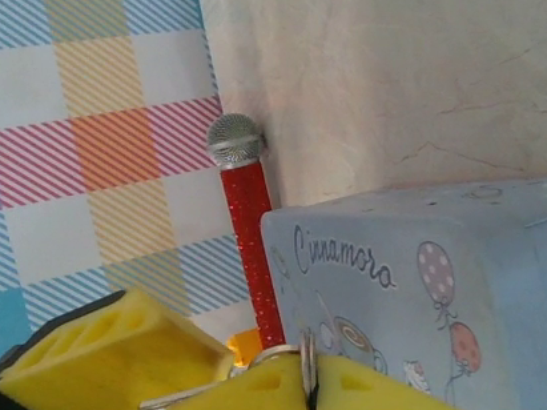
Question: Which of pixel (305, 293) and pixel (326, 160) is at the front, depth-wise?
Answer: Pixel (305, 293)

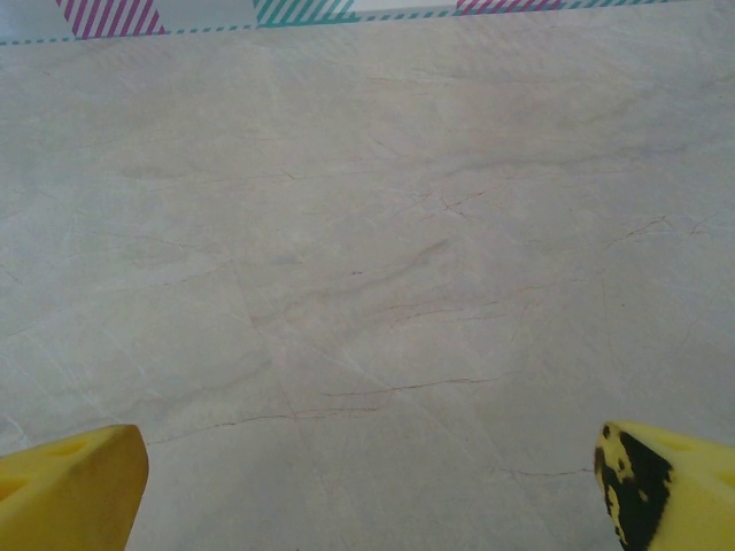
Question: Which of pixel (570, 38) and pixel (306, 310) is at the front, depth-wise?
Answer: Pixel (306, 310)

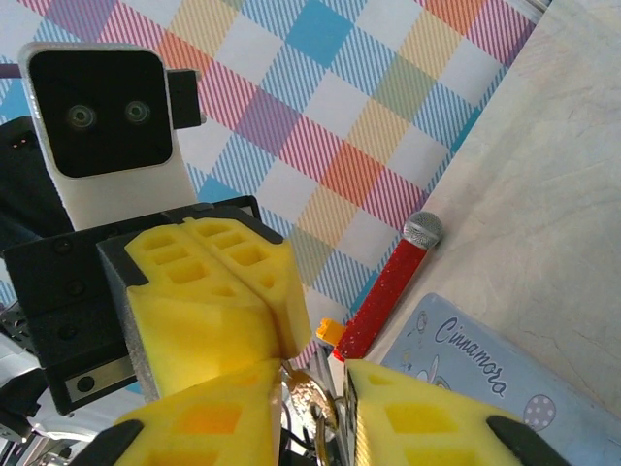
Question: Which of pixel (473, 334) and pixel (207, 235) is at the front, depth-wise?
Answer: Pixel (207, 235)

